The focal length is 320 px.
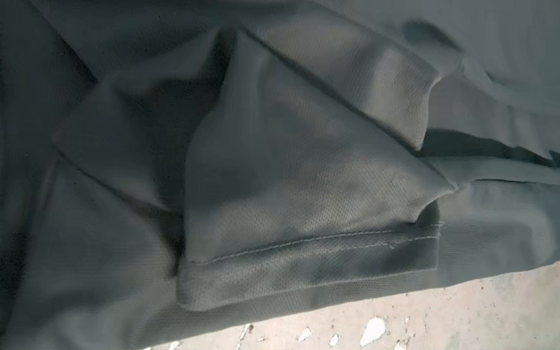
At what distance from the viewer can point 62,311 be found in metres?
0.125

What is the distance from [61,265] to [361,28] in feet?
0.534

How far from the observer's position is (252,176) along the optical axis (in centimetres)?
13.2

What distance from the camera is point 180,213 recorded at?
0.135m

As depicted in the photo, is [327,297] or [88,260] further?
[327,297]

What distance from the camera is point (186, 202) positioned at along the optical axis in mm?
125

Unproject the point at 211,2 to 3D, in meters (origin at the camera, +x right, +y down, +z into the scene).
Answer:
(-0.026, -0.063, 0.135)

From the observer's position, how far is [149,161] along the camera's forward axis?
13.0 cm

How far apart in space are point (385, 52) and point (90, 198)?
14.9 cm

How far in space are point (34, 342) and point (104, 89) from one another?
90 millimetres

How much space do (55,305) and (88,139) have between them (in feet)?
0.192

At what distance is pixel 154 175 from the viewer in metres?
0.130

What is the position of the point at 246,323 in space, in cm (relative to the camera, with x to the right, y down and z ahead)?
(-1.7, 7.5, 17.1)

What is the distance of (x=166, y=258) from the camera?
0.446ft

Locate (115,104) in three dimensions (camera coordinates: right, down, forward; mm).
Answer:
(-61, -24, 128)

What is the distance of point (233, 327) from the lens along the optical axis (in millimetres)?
168

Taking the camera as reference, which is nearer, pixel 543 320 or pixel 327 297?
pixel 327 297

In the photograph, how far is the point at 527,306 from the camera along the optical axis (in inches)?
12.38

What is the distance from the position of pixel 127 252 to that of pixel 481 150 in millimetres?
231

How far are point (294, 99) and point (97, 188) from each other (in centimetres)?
8.4

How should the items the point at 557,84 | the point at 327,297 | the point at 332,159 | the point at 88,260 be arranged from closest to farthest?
1. the point at 88,260
2. the point at 332,159
3. the point at 327,297
4. the point at 557,84

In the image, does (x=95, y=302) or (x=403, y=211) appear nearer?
(x=95, y=302)

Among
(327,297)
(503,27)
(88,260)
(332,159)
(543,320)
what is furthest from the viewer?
(543,320)
